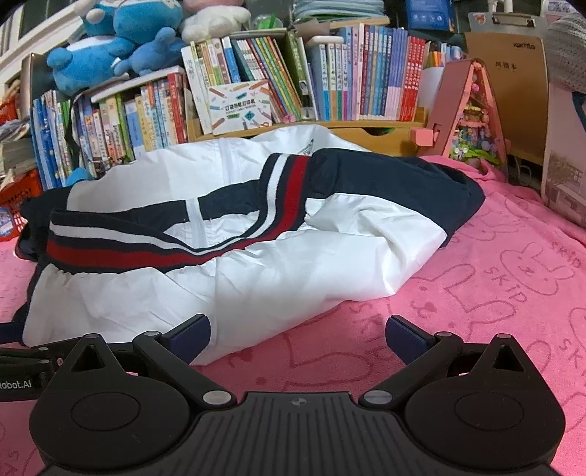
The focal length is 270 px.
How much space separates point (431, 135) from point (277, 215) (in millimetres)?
361

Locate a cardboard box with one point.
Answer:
(513, 84)

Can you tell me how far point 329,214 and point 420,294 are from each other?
9.3 centimetres

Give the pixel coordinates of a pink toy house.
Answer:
(473, 117)

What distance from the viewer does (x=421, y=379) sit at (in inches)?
2.45

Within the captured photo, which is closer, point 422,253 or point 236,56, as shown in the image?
point 422,253

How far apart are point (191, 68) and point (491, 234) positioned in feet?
1.90

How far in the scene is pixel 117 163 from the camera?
1.480ft

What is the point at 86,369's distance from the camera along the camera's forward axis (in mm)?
61

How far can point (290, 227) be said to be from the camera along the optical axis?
0.806 ft

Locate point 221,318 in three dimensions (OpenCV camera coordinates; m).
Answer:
(-0.047, 0.040, 0.159)

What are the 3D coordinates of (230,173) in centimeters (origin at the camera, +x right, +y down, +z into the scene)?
(-8.1, -9.3, 31.0)

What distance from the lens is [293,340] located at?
0.547 feet

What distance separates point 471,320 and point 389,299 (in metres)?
0.06

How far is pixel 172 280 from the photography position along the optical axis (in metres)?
0.17

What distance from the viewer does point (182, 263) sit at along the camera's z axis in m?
0.19

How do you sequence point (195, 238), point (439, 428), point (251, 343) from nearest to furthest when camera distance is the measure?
1. point (439, 428)
2. point (251, 343)
3. point (195, 238)

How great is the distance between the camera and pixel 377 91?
497 mm

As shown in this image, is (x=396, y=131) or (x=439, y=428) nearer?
(x=439, y=428)
